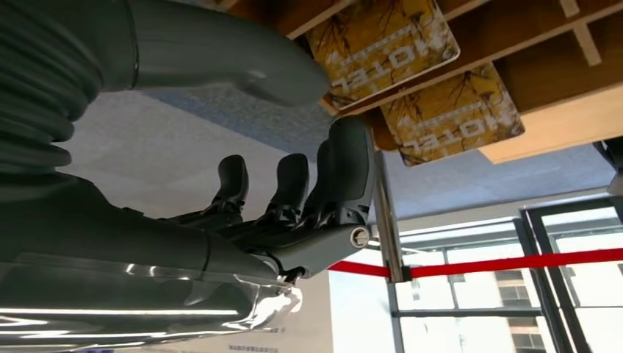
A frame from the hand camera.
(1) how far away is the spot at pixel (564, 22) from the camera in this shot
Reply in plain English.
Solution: Its depth is about 0.111 m.
